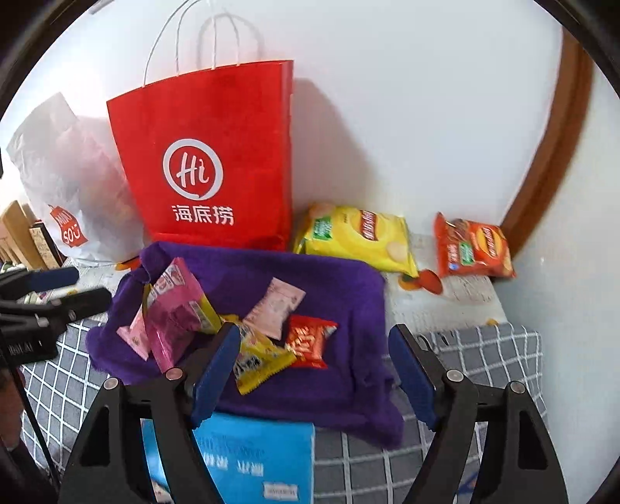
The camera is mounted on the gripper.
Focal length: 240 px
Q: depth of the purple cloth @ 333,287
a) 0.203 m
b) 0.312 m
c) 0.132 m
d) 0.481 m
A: b
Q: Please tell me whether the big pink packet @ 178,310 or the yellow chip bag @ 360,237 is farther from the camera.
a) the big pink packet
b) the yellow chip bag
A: b
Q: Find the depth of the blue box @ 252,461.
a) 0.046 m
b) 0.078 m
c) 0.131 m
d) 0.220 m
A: c
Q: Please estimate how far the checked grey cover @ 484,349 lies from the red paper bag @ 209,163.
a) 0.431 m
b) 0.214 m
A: a
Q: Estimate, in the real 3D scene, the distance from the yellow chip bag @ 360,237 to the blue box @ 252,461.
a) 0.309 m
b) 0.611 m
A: a
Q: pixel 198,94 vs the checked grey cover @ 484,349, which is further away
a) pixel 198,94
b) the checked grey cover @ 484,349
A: b
